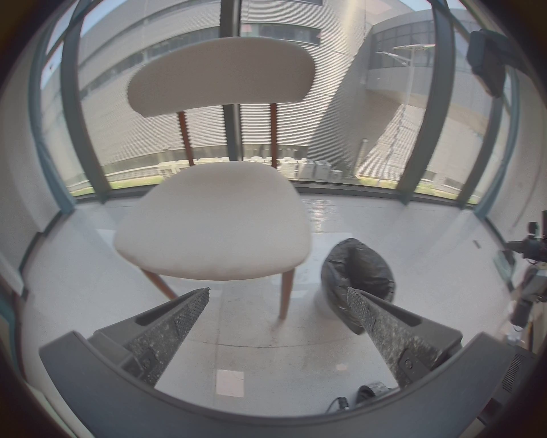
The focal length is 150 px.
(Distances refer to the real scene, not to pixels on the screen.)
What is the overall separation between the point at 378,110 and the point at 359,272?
3.406 feet

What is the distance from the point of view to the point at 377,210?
979mm

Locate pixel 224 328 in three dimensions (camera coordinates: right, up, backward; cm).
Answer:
(-17.6, -39.6, -44.9)

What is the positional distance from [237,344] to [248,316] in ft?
0.360

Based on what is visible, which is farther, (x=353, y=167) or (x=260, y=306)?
(x=353, y=167)

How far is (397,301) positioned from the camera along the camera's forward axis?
0.508m

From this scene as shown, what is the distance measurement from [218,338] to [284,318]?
0.822 ft

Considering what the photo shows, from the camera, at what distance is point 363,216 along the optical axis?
92.7cm

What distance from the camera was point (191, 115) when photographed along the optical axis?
712 millimetres

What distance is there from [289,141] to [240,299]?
926mm

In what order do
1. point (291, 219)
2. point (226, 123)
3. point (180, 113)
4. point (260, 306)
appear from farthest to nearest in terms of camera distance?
point (226, 123), point (260, 306), point (180, 113), point (291, 219)

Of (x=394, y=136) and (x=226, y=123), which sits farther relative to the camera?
(x=394, y=136)

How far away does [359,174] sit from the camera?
3.459 feet

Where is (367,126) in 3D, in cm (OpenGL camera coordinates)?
(64.4, 63.1, -80.5)

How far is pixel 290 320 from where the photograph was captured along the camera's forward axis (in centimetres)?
48.5

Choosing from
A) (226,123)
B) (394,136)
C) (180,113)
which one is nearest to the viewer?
(180,113)

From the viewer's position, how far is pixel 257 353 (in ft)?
1.293

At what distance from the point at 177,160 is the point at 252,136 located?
0.561 m

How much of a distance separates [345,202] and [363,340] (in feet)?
2.870

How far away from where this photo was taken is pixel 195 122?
742 millimetres

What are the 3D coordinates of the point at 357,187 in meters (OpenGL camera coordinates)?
(0.690, 0.257, -1.094)

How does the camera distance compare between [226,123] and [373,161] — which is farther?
[373,161]

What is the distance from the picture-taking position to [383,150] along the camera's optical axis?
914 millimetres
